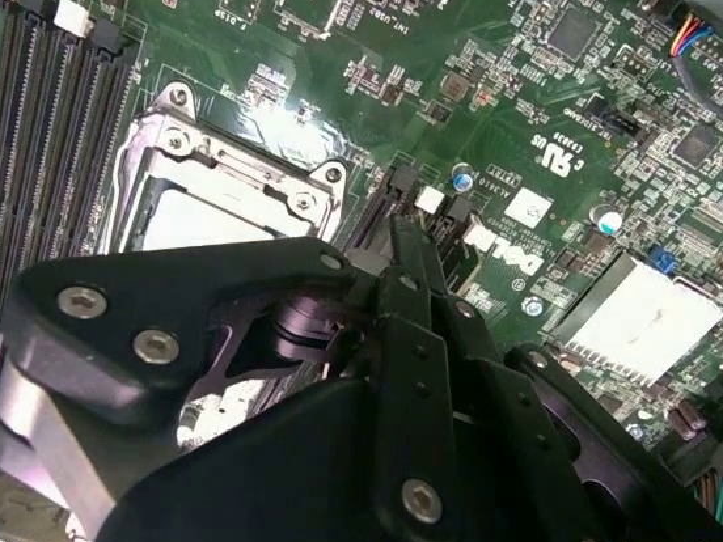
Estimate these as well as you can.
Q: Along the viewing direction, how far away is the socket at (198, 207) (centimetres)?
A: 18.0
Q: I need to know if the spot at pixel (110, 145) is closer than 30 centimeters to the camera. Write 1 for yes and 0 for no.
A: 1
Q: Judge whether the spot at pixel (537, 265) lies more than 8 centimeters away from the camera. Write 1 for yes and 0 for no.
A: 1
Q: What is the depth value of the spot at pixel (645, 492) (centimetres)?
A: 9.3
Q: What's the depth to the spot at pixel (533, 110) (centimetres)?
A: 16.7
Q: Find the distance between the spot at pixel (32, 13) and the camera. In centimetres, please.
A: 14.4
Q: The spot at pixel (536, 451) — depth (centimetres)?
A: 8.3
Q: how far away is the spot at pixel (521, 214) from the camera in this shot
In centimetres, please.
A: 18.4
